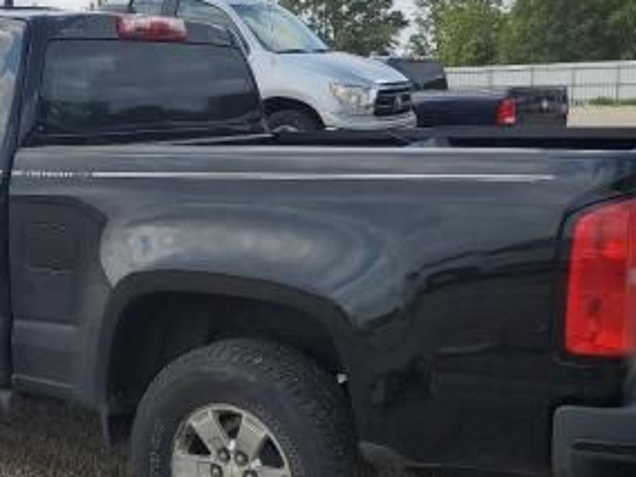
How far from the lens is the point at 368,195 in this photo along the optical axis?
327 centimetres

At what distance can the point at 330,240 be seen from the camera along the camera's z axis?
3301 millimetres

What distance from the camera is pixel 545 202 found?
303 centimetres

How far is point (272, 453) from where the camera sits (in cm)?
352

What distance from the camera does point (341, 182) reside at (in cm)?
331

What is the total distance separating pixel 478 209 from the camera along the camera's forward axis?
10.2ft

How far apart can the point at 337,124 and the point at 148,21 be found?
6979 millimetres

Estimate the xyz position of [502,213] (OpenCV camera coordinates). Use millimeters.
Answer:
(467, -60, 3076)

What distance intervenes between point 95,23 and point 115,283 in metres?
1.18

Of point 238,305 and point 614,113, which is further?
point 614,113

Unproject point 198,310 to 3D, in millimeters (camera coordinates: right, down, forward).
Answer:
(-393, 235, 3815)

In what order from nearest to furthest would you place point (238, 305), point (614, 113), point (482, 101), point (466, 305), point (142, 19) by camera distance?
point (466, 305) → point (238, 305) → point (142, 19) → point (482, 101) → point (614, 113)

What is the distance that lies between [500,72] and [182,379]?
49171mm

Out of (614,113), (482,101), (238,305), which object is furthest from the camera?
(614,113)

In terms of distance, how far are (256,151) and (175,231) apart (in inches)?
13.8

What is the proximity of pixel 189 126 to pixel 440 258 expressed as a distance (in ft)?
6.16

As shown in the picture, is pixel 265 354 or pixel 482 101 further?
pixel 482 101

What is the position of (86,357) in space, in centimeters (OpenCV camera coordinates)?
(-77, 40, 383)

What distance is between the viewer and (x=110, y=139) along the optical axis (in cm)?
432

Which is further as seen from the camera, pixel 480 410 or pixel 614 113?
pixel 614 113

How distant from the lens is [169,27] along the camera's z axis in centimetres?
468

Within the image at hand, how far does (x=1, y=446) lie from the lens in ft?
16.2

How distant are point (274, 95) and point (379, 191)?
28.5 feet
